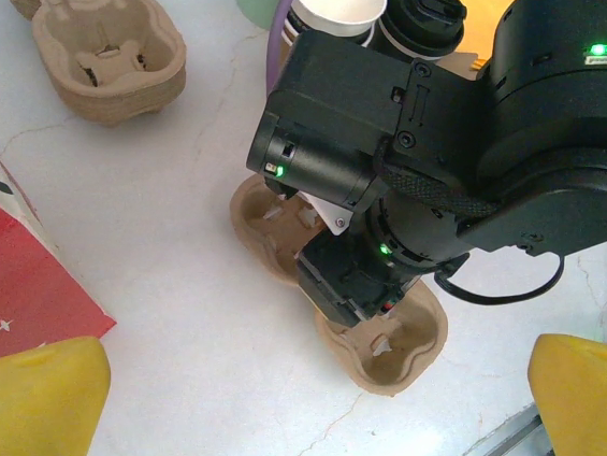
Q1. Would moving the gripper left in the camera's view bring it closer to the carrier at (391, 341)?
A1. no

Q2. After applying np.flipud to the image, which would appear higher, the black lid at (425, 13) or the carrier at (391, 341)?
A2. the carrier

